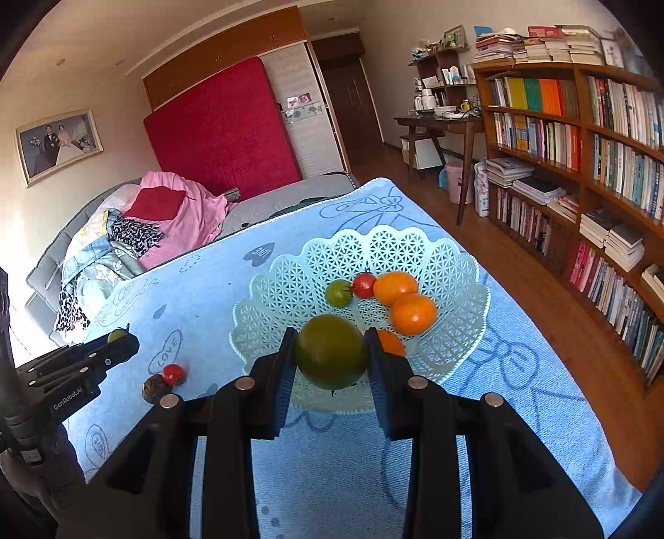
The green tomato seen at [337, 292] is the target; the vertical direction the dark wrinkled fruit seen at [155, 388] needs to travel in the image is up.
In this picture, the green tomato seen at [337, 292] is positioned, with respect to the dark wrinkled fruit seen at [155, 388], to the right.
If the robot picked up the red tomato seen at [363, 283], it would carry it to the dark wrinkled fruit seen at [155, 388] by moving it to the left in the frame.
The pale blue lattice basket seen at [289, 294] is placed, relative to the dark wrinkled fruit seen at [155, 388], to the right in this shot.
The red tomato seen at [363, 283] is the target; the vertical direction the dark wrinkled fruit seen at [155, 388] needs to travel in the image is up.
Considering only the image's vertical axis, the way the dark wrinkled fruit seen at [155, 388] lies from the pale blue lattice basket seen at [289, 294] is down.
